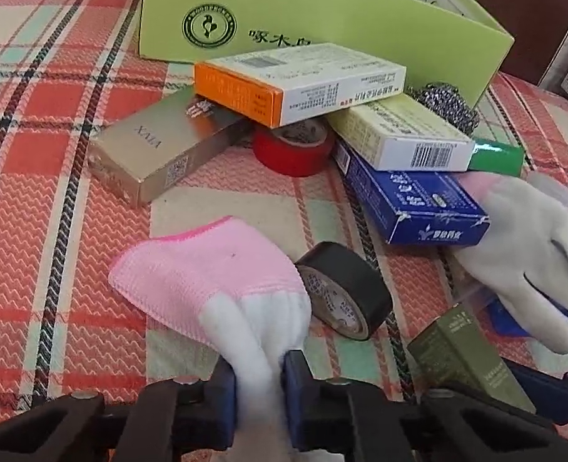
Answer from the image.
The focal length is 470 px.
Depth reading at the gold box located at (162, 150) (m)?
approximately 0.222 metres
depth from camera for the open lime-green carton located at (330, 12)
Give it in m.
approximately 0.292 metres
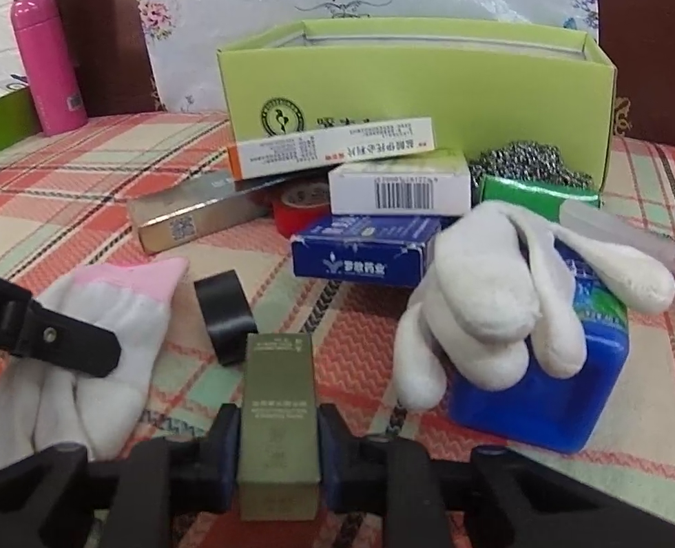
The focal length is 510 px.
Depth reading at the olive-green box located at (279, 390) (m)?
approximately 0.133 metres
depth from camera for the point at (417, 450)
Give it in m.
approximately 0.092 metres
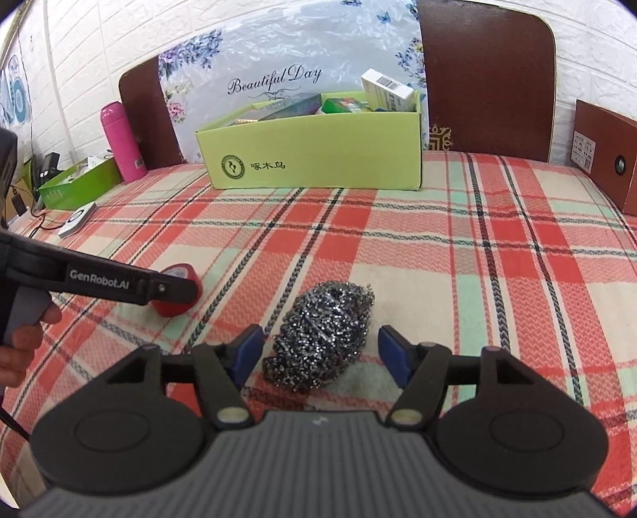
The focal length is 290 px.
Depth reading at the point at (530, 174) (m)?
approximately 0.304 metres
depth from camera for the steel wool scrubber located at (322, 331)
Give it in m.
approximately 0.131 metres
